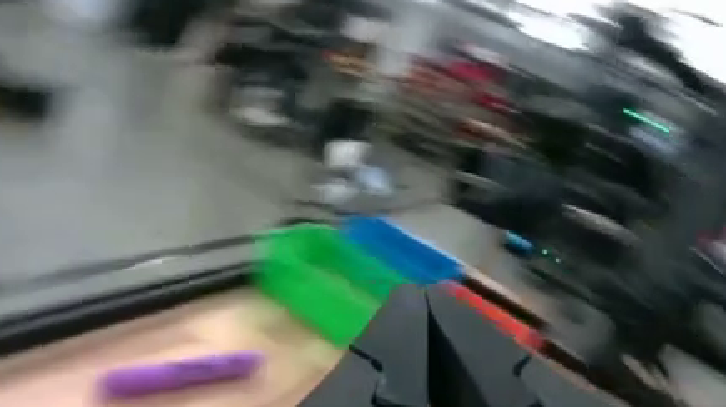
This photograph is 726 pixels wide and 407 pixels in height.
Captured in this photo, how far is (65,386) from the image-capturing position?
11.54 inches

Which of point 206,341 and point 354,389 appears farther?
point 206,341

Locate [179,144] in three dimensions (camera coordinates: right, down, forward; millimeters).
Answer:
(-856, -275, 2558)

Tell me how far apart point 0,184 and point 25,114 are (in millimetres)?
597

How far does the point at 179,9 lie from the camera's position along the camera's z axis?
3.272 metres

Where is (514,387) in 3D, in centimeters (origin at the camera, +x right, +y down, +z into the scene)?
(1.8, 2.2, 6.4)

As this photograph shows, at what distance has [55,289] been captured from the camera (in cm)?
35.9

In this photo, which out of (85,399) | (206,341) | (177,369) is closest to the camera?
(85,399)

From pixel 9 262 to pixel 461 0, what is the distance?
2.415 metres

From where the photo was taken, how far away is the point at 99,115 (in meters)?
2.497

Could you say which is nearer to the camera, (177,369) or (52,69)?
(177,369)

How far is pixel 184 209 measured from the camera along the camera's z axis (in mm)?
2059

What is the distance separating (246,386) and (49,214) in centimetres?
168.4

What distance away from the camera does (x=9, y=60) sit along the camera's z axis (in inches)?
100.66

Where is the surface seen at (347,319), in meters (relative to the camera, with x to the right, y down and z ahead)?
(-0.012, 0.093, 0.430)

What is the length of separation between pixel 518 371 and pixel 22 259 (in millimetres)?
1766

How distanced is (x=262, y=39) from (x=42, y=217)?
1.859m

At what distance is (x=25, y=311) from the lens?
0.329 m

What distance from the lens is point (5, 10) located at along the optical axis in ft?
9.654

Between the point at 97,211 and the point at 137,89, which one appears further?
the point at 137,89

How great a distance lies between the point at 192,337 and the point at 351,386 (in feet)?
1.073

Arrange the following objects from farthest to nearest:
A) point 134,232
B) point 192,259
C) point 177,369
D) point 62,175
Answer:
1. point 62,175
2. point 134,232
3. point 192,259
4. point 177,369

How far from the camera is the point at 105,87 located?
2803mm
